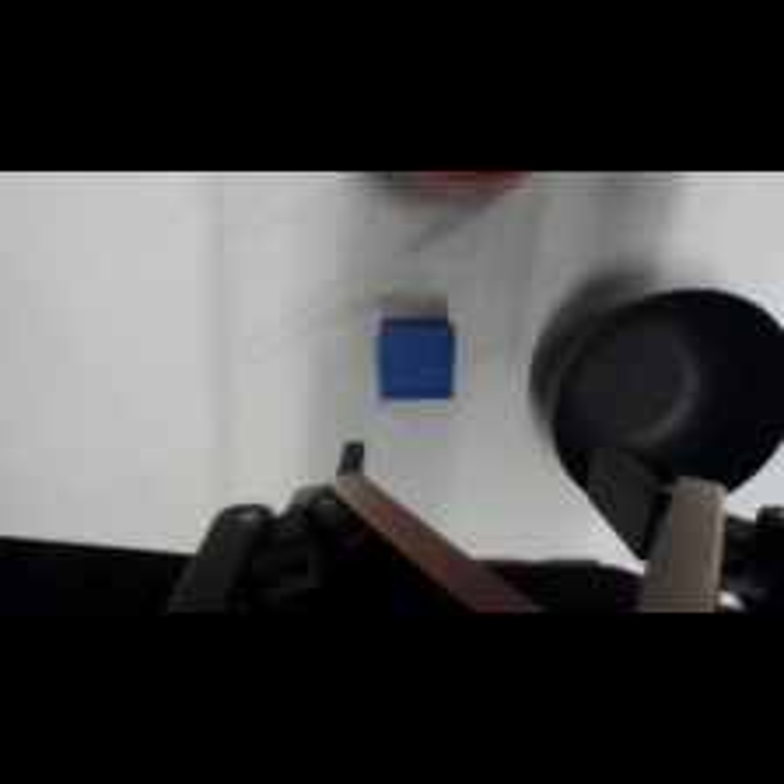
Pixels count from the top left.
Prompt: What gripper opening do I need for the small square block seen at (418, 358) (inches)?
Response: Looks like 2.2 in.

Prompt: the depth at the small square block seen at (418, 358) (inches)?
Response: That's 12.6 in.

